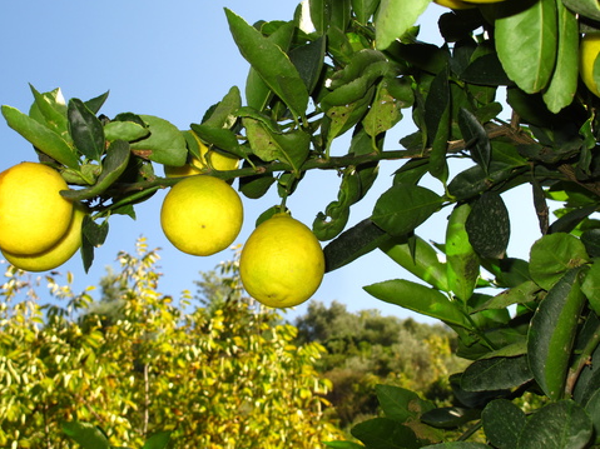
Please tell me the depth of the ripe lemon at (282, 263) as seen from the camera.
A. 0.733 m
B. 0.405 m
C. 0.124 m
D. 0.224 m
A. 0.733 m
camera to the yellow lemon at (26, 209) distance pls
A. 0.672 m
B. 1.123 m
C. 1.877 m
D. 0.402 m
A. 0.672 m
Where along the depth axis is the dark green leaf at (555, 334), counting from the camera?
A. 0.599 m
B. 1.226 m
A. 0.599 m
Please identify which of the spot at pixel (454, 300) and the spot at pixel (540, 54) is nearest the camera.
A. the spot at pixel (540, 54)
B. the spot at pixel (454, 300)
A. the spot at pixel (540, 54)
At what distance from the camera does the spot at pixel (0, 211) appear?
A. 0.675 m
B. 1.094 m
C. 0.416 m
A. 0.675 m
